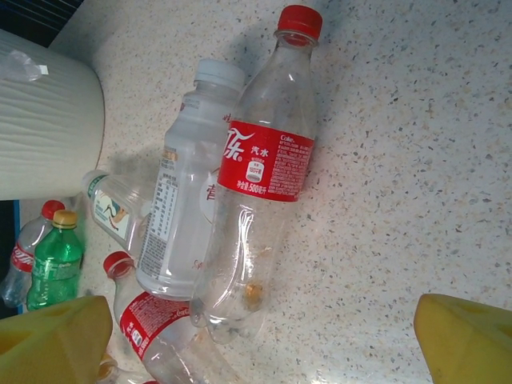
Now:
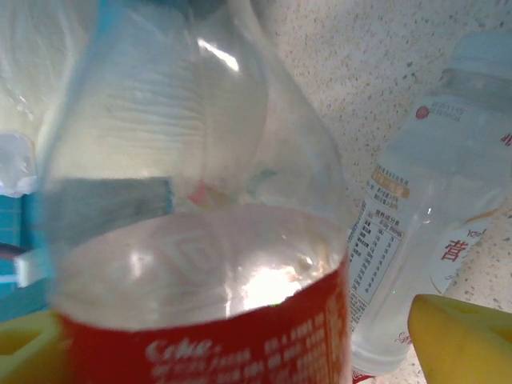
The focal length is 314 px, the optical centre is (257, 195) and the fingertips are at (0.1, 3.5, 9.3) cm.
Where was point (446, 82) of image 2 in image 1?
[195, 88]
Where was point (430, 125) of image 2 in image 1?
[185, 113]
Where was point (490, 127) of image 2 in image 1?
[214, 111]
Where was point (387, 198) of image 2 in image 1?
[167, 163]
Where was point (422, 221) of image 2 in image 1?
[187, 173]
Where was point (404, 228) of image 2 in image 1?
[178, 180]
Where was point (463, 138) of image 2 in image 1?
[201, 118]
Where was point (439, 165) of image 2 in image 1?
[190, 135]
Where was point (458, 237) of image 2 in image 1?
[212, 182]
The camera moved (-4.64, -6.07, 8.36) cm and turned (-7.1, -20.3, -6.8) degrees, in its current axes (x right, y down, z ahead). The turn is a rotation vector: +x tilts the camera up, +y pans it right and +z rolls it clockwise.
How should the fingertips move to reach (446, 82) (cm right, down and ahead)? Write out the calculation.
Match in image 1: (195, 88)
Lens distortion: small
Without the rotation = (195, 88) rotated by (7.1, 20.3, 6.8) degrees = (323, 42)
Parallax in x = 323 - 446 = -123 px
Pixels from centre = 323 - 257 = 66 px
Depth = (focal length * move right - pixels from centre * move ahead) / parallax = (314 * (-4.64) - 66 * 8.36) / (-123) = (-1456.96 - 551.76) / (-123) = -2008.72 / (-123) = 16.3 cm
Right of the camera ≈ 10.0 cm
Down from the camera ≈ -5.9 cm
Offset = (right, down, depth) - fingertips = (10.0, -5.9, 16.3) - (0.1, 3.5, 9.3) = (9.9, -9.4, 7.0) cm
Would the fingertips close on that exact spot? no
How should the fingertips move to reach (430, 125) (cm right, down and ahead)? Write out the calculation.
Match in image 1: (185, 113)
Lens distortion: small
Without the rotation = (185, 113) rotated by (7.1, 20.3, 6.8) degrees = (310, 69)
Parallax in x = 310 - 430 = -120 px
Pixels from centre = 310 - 257 = 53 px
Depth = (focal length * move right - pixels from centre * move ahead) / parallax = (314 * (-4.64) - 53 * 8.36) / (-120) = (-1456.96 - 443.08) / (-120) = -1900.04 / (-120) = 15.8 cm
Right of the camera = (x - centre x) * depth / focal length = (430 - 257) * 15.8 / 314 = 8.7 cm
Down from the camera = (y - centre y) * depth / focal length = (125 - 195) * 15.8 / 314 = -3.5 cm
Offset = (right, down, depth) - fingertips = (8.7, -3.5, 15.8) - (0.1, 3.5, 9.3) = (8.6, -7.0, 6.5) cm
Would the fingertips close on that exact spot? no
